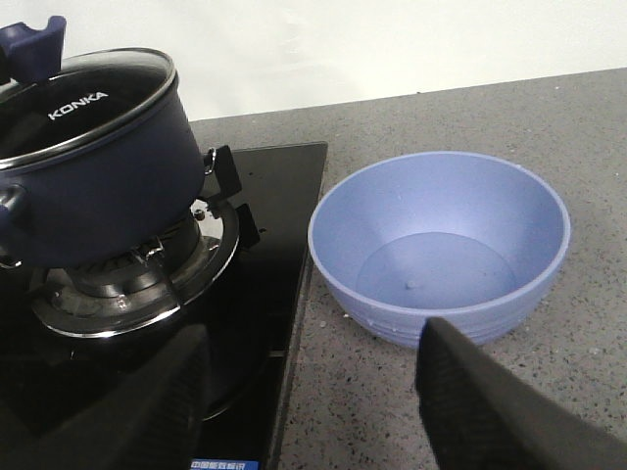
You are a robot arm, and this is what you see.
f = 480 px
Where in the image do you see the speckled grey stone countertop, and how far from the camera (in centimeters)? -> x=470, y=117, 51.5 centimetres
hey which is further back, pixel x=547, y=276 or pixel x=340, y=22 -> pixel x=340, y=22
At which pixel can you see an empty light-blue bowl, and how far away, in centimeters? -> x=440, y=246, 36.3 centimetres
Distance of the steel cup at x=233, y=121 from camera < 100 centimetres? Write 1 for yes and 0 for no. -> I'd need a view that shows the steel cup, and this one doesn't.
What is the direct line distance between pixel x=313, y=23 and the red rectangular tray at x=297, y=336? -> I can't spot any red rectangular tray.
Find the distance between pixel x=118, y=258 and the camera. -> approx. 35.1 centimetres
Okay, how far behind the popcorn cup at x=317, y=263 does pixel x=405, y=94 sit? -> I don't see any popcorn cup in this image.
